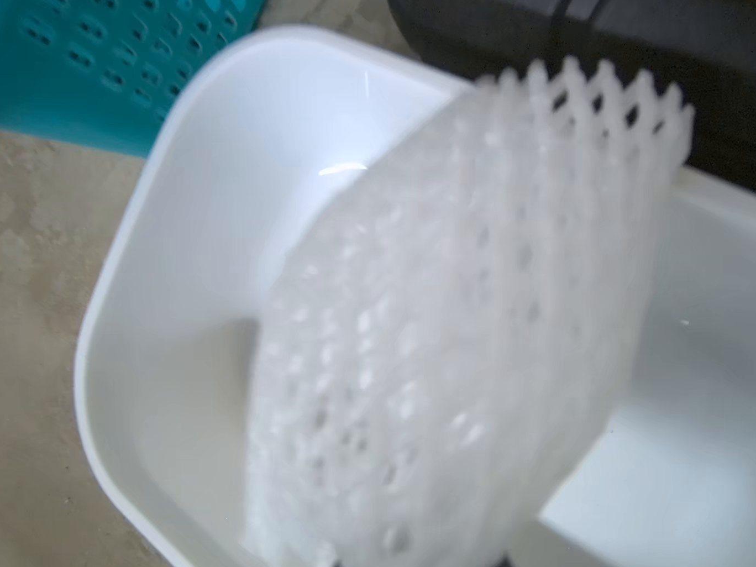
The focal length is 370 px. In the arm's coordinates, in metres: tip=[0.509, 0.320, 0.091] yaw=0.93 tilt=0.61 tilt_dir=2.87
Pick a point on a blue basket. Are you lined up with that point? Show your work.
Blue basket: pixel (60, 64)
Where the gripper would land if lowered vertically: (462, 463)
Gap right in the picture ≈ -0.125 m
Gap up in the picture ≈ 0.134 m
Picture right, in the arm's axes = (cos(yaw), sin(yaw)) = (cos(0.93), sin(0.93)) = (0.598, 0.802)
Picture up, in the arm's axes = (-sin(yaw), cos(yaw)) = (-0.802, 0.598)
Move = gap right × picture right + gap up × picture up = -0.125 × (0.598, 0.802) + 0.134 × (-0.802, 0.598) = (-0.182, -0.020) m
New position = tip + move = (0.509, 0.320) + (-0.182, -0.020) = (0.327, 0.300) m
Length of the move = √((-0.182)² + (-0.020)²) = 0.183 m
Lined up (within 0.02 m)? 0.183 ≥ 0.02, so no
